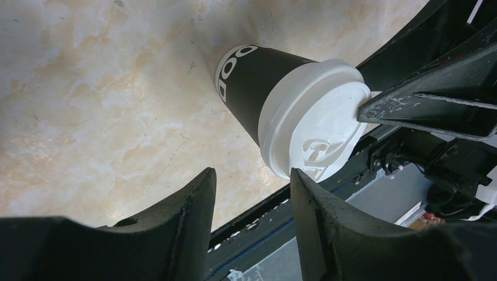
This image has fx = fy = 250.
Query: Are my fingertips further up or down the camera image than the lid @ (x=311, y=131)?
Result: Down
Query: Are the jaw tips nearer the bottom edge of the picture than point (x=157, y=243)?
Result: No
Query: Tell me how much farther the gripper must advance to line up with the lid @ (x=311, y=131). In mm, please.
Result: 24 millimetres
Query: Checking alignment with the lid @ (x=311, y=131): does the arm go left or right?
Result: Right
